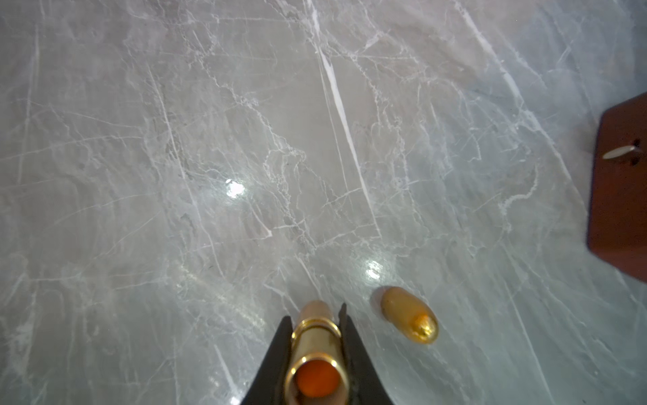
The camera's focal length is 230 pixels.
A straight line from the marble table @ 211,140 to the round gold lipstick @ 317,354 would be 141 millimetres long.
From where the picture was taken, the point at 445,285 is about 138 millimetres away.
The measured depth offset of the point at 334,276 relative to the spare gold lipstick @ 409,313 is 33 millimetres.
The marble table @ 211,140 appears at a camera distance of 155 millimetres.
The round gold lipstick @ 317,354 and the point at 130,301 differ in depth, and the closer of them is the round gold lipstick @ 317,354.
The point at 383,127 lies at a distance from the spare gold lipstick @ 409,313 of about 109 millimetres.
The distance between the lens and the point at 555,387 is 128 millimetres.
